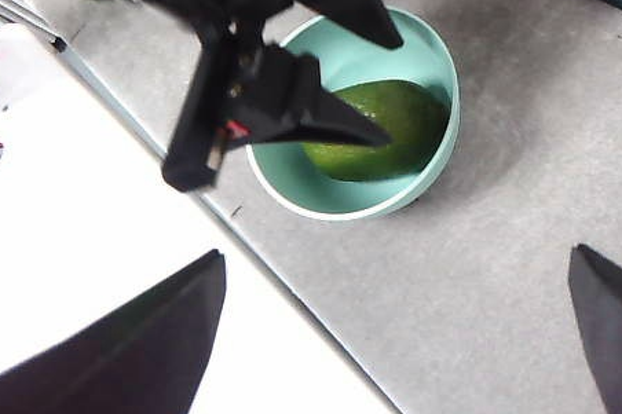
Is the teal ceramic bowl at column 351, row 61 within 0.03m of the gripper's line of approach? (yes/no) no
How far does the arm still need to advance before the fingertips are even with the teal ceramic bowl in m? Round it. 0.26m
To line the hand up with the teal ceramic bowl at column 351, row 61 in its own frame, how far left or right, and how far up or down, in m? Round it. left 0.03m; down 0.03m
